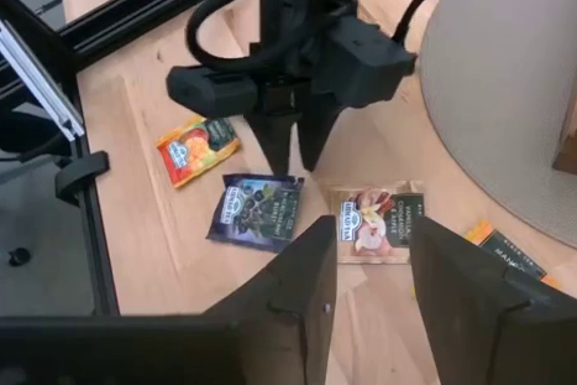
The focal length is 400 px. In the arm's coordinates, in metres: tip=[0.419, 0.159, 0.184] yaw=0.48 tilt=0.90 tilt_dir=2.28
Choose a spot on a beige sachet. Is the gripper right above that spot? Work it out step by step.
Beige sachet: at (377, 223)
Going straight down, the gripper lands at: (429, 326)
Gap right in the image ≈ -0.032 m
Gap up in the image ≈ 0.074 m
Image right, in the arm's axes = (cos(yaw), sin(yaw)) = (cos(0.48), sin(0.48)) = (0.887, 0.462)
Image up, in the arm's axes = (-sin(yaw), cos(yaw)) = (-0.462, 0.887)
Move = gap right × image right + gap up × image up = -0.032 × (0.887, 0.462) + 0.074 × (-0.462, 0.887) = (-0.063, 0.051) m
New position = tip + move = (0.419, 0.159) + (-0.063, 0.051) = (0.356, 0.210) m
Distance to move = √((-0.063)² + 0.051²) = 0.081 m
Lined up (within 0.02 m)? 0.081 ≥ 0.02, so no
